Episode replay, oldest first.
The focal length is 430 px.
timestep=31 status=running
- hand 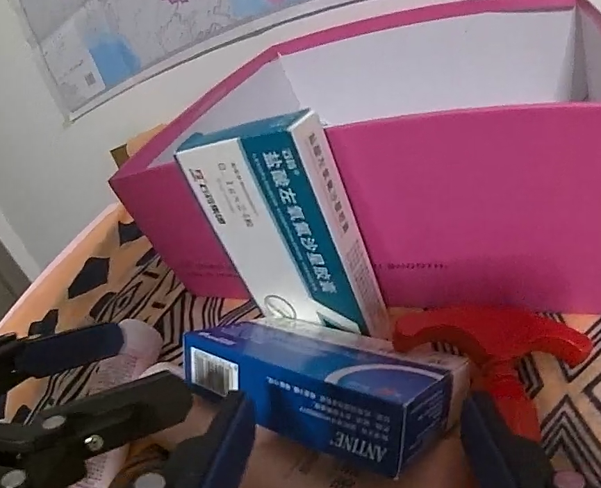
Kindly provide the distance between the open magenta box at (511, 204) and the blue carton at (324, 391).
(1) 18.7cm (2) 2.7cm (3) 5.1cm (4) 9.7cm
(4) 9.7cm

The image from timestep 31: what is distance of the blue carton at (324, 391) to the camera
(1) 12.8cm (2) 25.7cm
(1) 12.8cm

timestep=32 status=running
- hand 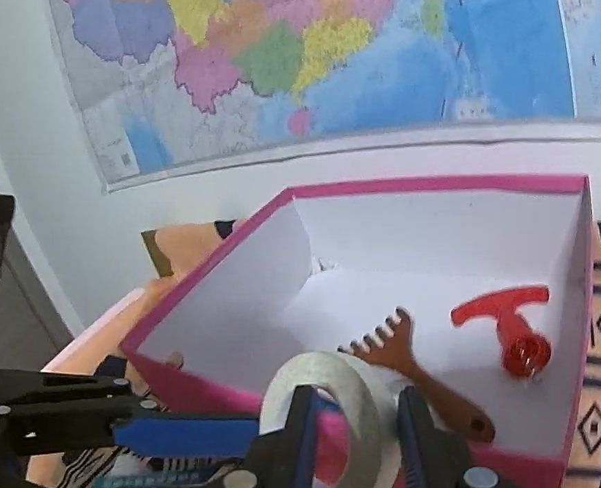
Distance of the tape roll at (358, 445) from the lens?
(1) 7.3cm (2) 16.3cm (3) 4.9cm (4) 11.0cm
(4) 11.0cm

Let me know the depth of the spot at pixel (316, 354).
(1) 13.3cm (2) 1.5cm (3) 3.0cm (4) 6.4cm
(1) 13.3cm

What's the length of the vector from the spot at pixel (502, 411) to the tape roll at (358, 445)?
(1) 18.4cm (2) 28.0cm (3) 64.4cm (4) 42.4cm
(1) 18.4cm

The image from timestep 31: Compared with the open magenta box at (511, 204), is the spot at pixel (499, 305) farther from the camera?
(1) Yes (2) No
(1) Yes

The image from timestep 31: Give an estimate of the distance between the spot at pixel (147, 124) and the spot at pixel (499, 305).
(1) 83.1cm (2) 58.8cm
(2) 58.8cm

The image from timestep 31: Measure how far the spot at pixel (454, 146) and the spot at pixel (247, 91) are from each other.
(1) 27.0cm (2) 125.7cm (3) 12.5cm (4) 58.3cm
(1) 27.0cm

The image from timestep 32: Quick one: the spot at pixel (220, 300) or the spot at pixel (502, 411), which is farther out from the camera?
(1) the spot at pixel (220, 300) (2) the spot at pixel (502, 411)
(1) the spot at pixel (220, 300)

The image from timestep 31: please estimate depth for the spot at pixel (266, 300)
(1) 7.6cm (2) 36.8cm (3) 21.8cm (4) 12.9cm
(3) 21.8cm

